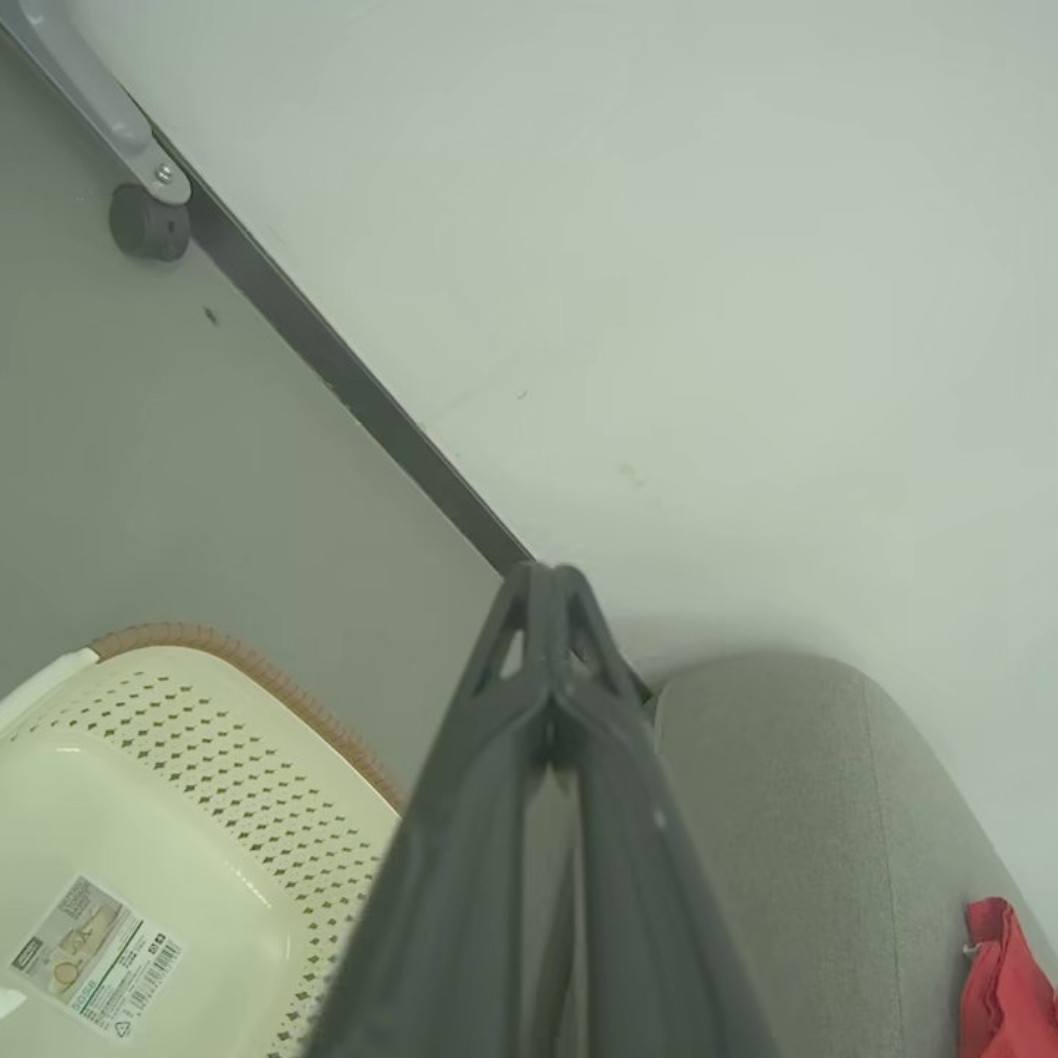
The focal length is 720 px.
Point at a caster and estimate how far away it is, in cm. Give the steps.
Position in the image: (146, 223)
Edges: (108, 216), (189, 230)
Span in pixels = √((189 - 108)² + (230 - 216)²) = 82 px
Real span ≈ 6.9 cm
Depth = focal length · real span / span in pixels = 720 · 6.9 / 82 = 60.6 cm
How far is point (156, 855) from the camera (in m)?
0.470
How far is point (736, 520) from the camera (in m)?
0.738
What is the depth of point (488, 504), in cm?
80.8
